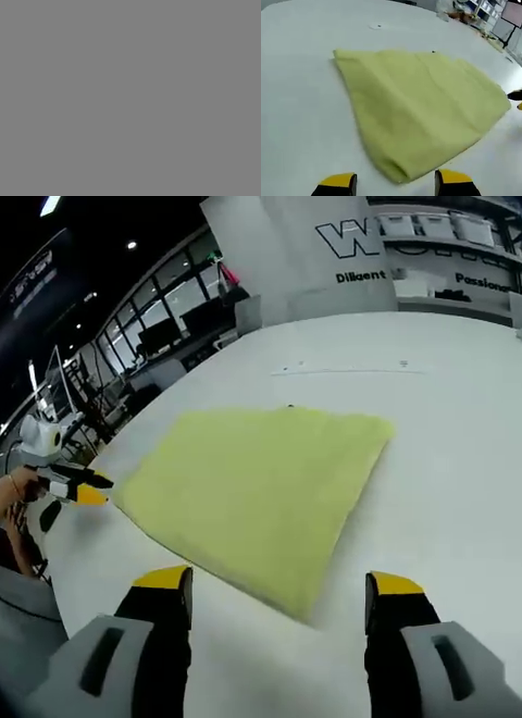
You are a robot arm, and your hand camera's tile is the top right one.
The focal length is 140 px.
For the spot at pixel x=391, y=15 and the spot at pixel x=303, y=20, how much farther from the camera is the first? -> 20cm
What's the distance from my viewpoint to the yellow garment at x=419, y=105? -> 20cm
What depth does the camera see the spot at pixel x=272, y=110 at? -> 13cm
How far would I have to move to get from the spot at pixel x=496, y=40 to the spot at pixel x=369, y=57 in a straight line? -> 201cm
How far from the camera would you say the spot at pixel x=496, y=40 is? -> 144cm
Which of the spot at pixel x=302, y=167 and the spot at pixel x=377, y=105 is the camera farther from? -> the spot at pixel x=377, y=105
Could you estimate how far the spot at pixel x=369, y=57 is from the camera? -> 23cm
